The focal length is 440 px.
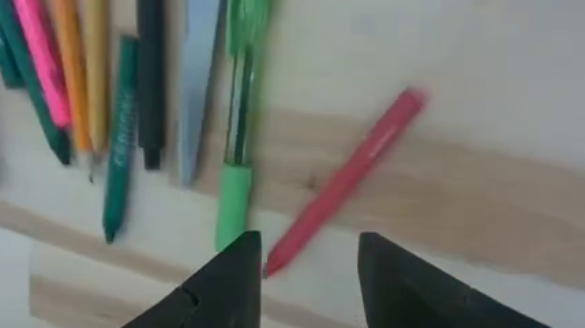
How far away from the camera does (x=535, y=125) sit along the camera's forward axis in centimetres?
13.7

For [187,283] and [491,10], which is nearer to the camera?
[187,283]

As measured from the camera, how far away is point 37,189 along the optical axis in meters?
0.201

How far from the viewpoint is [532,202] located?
0.463ft

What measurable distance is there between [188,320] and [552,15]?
0.428ft

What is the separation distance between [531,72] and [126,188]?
153 mm

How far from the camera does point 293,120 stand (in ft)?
0.521

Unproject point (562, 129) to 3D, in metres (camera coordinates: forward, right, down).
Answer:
(0.135, 0.080, -0.010)

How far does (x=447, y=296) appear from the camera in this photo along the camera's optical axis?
0.073 metres

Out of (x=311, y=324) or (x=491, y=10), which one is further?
(x=311, y=324)

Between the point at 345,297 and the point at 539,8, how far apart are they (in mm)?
113

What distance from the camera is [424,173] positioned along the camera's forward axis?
0.149 metres

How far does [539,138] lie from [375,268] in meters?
0.079

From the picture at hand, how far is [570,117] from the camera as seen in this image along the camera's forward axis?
13.4 centimetres

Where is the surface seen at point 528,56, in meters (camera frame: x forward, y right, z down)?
(0.135, 0.069, -0.032)

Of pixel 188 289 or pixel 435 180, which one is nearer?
pixel 188 289

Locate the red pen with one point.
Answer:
[342, 180]

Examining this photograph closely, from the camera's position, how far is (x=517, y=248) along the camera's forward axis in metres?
0.145
